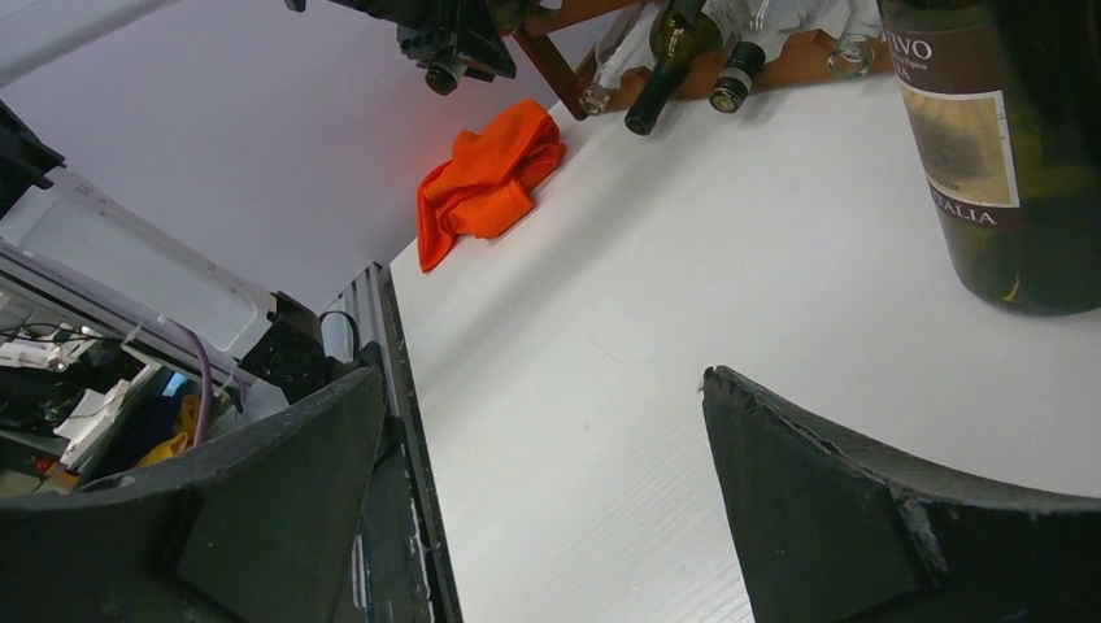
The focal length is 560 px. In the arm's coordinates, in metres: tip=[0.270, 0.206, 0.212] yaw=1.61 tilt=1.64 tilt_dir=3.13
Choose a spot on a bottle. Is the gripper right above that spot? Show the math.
Bottle: at (996, 59)
Spot straight below the gripper: (789, 589)
Gap right in the image: about 0.148 m
Gap up in the image: about 0.094 m
Image right, in the arm's axes = (cos(yaw), sin(yaw)) = (cos(1.61), sin(1.61)) = (-0.039, 0.999)
Image up, in the arm's axes = (-sin(yaw), cos(yaw)) = (-0.999, -0.039)
Move = gap right * image right + gap up * image up = 0.148 * (-0.039, 0.999) + 0.094 * (-0.999, -0.039) = (-0.100, 0.144) m
Target = tip + move = (0.270, 0.206) + (-0.100, 0.144) = (0.170, 0.350) m
Length of the move = sqrt((-0.100)^2 + 0.144^2) = 0.175 m
Lined up (within 0.02 m)? 0.175 >= 0.02, so no
